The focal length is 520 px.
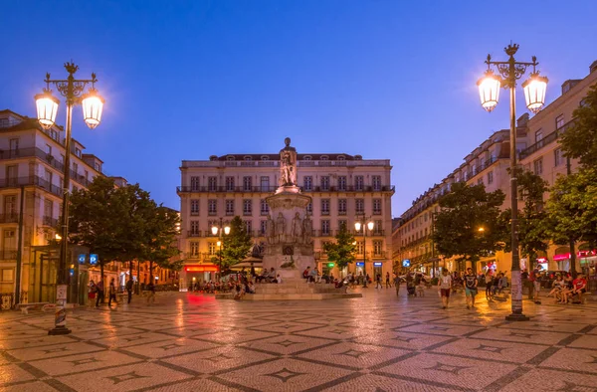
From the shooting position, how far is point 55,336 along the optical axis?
13.6 m

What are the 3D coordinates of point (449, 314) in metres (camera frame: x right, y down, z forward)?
(5.24, 4.13, 18.08)

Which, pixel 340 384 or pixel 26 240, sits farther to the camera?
pixel 26 240

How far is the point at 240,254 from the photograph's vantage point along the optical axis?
2441 inches

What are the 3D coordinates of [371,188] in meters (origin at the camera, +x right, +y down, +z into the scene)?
(10.81, -1.10, 76.88)

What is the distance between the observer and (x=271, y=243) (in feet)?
105

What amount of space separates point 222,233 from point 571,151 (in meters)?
49.8

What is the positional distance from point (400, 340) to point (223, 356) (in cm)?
403

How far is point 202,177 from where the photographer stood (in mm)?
76688

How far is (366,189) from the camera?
3024 inches

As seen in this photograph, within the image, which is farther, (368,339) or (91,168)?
(91,168)

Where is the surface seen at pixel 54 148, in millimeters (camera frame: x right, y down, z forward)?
(-22777, -4407, 48500)

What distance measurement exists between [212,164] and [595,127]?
6294 cm

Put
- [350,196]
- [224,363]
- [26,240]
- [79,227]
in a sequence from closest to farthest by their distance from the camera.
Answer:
[224,363] < [79,227] < [26,240] < [350,196]

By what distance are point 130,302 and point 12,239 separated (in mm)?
18823

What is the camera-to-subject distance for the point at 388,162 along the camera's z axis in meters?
77.2

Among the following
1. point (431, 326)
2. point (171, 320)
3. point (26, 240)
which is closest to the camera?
point (431, 326)

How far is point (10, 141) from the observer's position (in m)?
45.5

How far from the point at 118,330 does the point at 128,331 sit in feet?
1.75

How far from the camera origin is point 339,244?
6831 centimetres

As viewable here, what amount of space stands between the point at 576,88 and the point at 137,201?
112 ft

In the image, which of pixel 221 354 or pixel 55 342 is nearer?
pixel 221 354

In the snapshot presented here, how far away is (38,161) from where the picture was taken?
1741 inches
